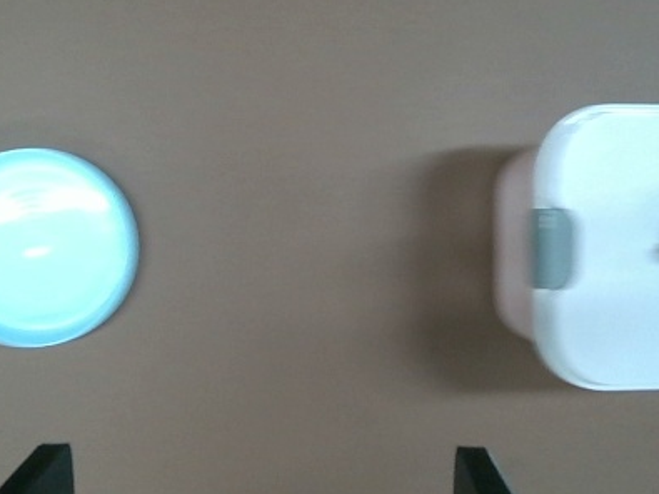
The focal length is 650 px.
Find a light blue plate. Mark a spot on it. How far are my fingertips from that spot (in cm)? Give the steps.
Where the fingertips would meet: pixel (263, 483), depth ≈ 16.4 cm
Light blue plate: pixel (29, 252), depth ≈ 61.1 cm
Forward = object depth − fingertip depth = 61.1 − 16.4 = 44.7 cm
Right of the fingertips ≈ -25.0 cm
Down from the fingertips ≈ -4.9 cm
Distance = √(forward² + right² + down²) = √(44.7² + (-25.0)² + (-4.9)²) = 51.4 cm
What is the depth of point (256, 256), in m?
0.644
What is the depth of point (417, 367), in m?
0.667
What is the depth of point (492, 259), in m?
0.673
